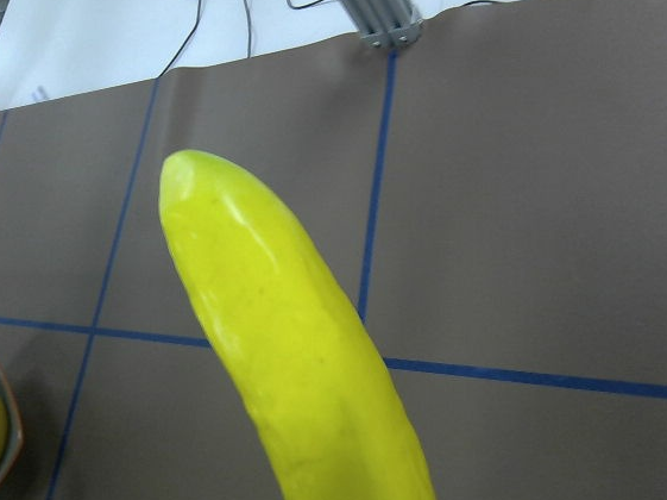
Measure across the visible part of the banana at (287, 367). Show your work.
Actual size ≈ 3.4 cm
Edge pixels: (238, 390), (365, 332)
Size in the image = √((365 - 238)² + (390 - 332)²) = 140 px
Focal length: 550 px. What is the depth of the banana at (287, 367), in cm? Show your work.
Depth = focal length · actual size / size in the image = 550 · 3.4 / 140 = 13.4 cm
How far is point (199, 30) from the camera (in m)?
1.04
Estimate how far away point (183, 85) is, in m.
0.79
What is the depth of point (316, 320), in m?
0.13
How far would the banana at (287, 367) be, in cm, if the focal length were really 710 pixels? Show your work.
Depth = focal length · actual size / size in the image = 710 · 3.4 / 140 = 17.2 cm
